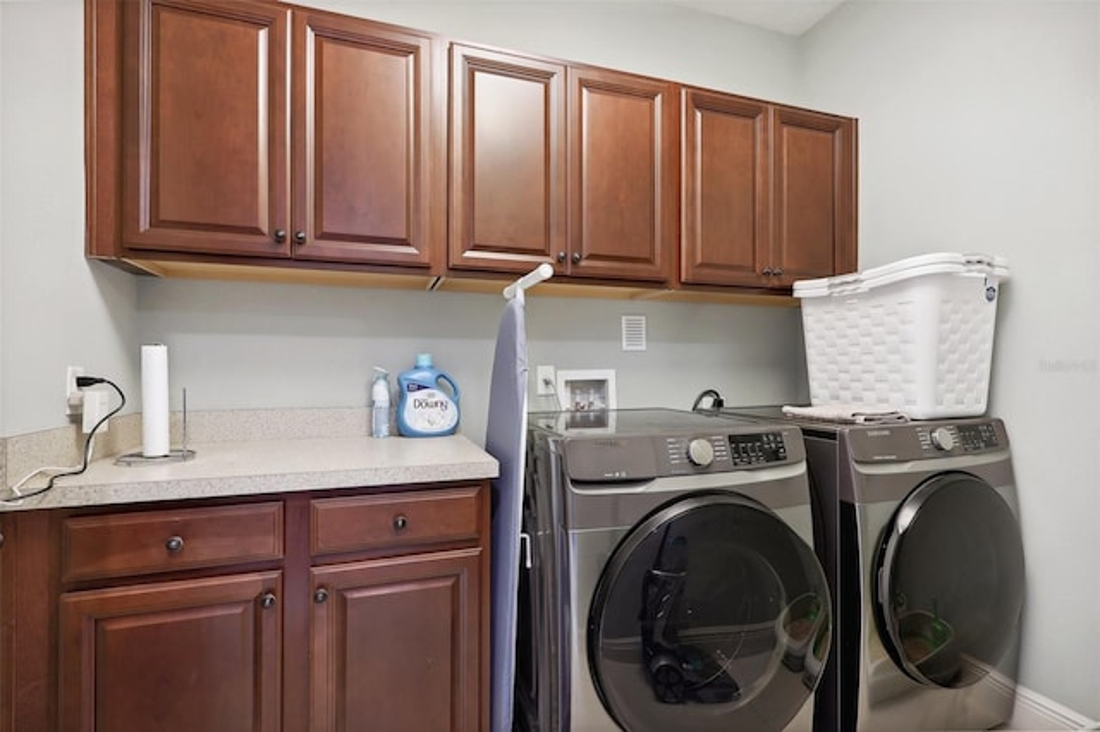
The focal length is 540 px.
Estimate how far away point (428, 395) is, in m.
1.911
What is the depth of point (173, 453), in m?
1.427
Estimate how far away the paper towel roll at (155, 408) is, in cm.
140.5
